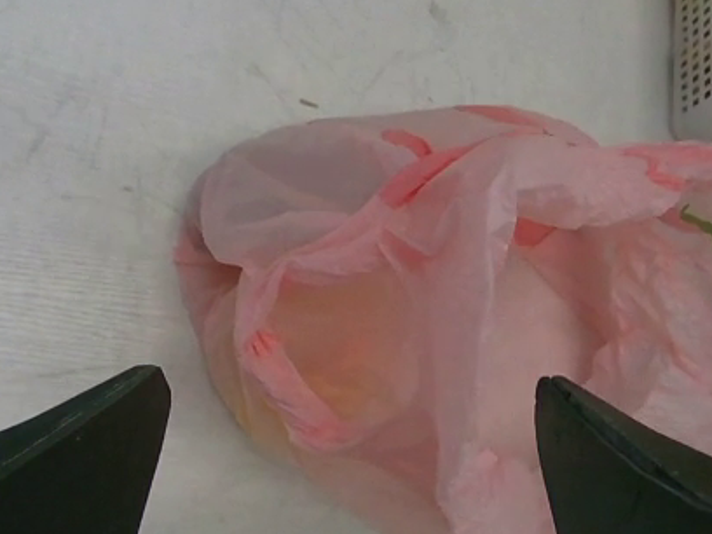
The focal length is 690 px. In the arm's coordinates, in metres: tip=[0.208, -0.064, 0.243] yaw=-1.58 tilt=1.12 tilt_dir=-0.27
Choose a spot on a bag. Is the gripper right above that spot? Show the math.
Bag: at (393, 273)
Going straight down, the gripper lands at: (152, 406)
Gap right in the picture ≈ 0.053 m
Gap up in the picture ≈ 0.045 m
Picture right, in the arm's axes = (cos(yaw), sin(yaw)) = (cos(-1.58), sin(-1.58)) = (-0.009, -1.000)
Picture up, in the arm's axes = (-sin(yaw), cos(yaw)) = (1.000, -0.009)
Move = gap right × picture right + gap up × picture up = 0.053 × (-0.009, -1.000) + 0.045 × (1.000, -0.009) = (0.045, -0.053) m
New position = tip + move = (0.208, -0.064) + (0.045, -0.053) = (0.253, -0.117) m
Length of the move = √(0.045² + (-0.053)²) = 0.070 m
Lined up (within 0.02 m)? 0.070 ≥ 0.02, so no
